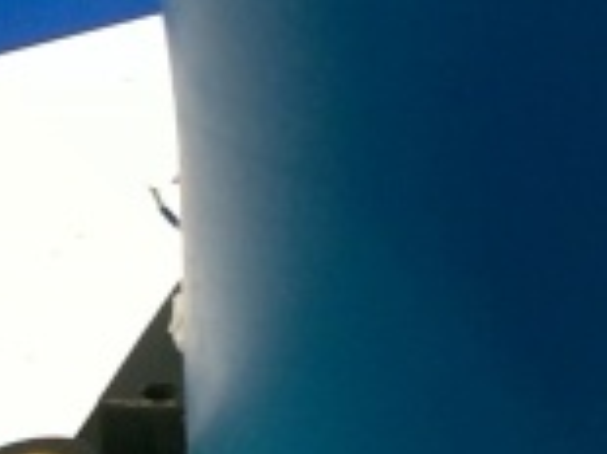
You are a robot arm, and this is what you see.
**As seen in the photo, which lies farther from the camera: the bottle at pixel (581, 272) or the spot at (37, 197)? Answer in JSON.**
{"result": "spot at (37, 197)"}

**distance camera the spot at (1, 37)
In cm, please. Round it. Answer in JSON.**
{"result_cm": 44}

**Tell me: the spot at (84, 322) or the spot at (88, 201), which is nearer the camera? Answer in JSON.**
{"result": "spot at (84, 322)"}

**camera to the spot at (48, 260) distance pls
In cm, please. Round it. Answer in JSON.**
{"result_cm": 26}

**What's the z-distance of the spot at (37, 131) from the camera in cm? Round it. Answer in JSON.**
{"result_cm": 36}

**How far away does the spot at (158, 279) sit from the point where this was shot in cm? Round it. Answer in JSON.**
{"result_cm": 25}

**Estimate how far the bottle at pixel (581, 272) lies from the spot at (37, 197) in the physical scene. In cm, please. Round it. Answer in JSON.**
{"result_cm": 28}

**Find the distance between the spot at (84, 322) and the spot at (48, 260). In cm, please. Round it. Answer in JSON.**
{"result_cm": 4}

